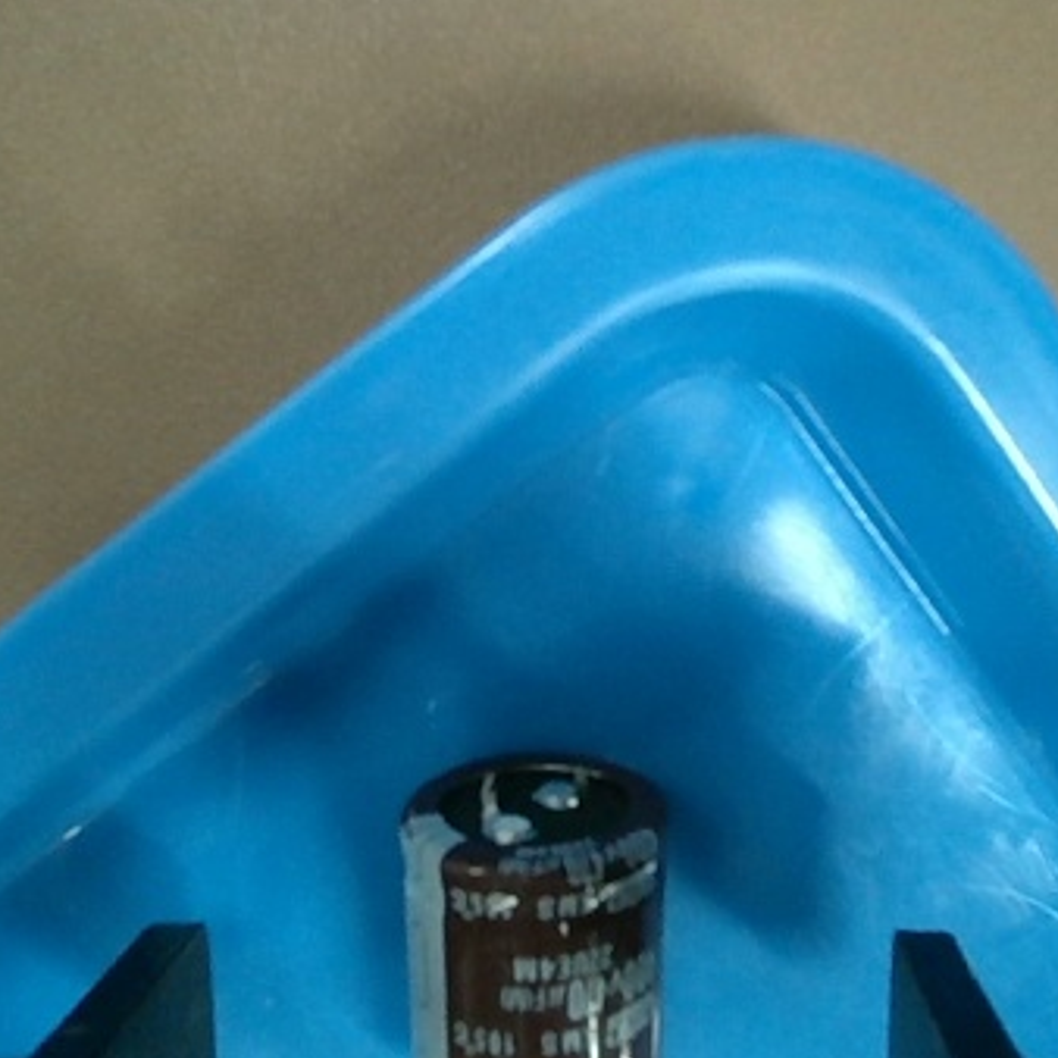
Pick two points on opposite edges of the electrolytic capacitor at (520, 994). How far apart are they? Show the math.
Physical size ≈ 2.8 cm
Edge pixels: (411, 999), (661, 989)
Size in pixels = √((661 − 411)² + (999 − 989)²) = 250 px
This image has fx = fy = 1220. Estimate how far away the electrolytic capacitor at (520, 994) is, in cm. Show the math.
Depth = focal length × physical size ÷ size in pixels = 1220 × 2.8 ÷ 250 = 13.7 cm
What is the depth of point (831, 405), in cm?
13.8
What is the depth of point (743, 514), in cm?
14.9
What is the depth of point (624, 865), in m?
0.131
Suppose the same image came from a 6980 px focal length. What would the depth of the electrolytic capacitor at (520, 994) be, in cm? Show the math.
Depth = focal length × physical size ÷ size in pixels = 6980 × 2.8 ÷ 250 = 78.2 cm
